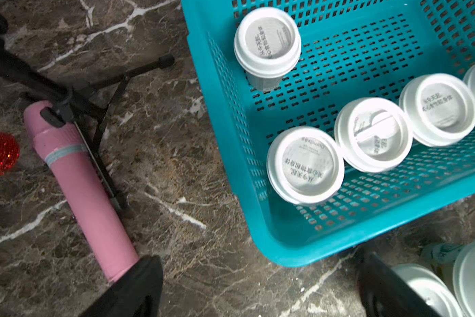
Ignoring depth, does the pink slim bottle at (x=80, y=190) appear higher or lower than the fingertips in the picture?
The pink slim bottle at (x=80, y=190) is higher in the picture.

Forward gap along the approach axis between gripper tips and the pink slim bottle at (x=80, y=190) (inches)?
About 5.1 inches along the axis.

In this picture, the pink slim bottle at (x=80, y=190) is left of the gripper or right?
I'm going with left.

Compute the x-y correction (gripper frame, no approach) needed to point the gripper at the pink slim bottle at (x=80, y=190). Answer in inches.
Move the gripper 7.4 inches left and 2.8 inches down.

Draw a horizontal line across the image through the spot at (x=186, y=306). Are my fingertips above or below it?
The fingertips appear above the spot at (x=186, y=306) in the image.

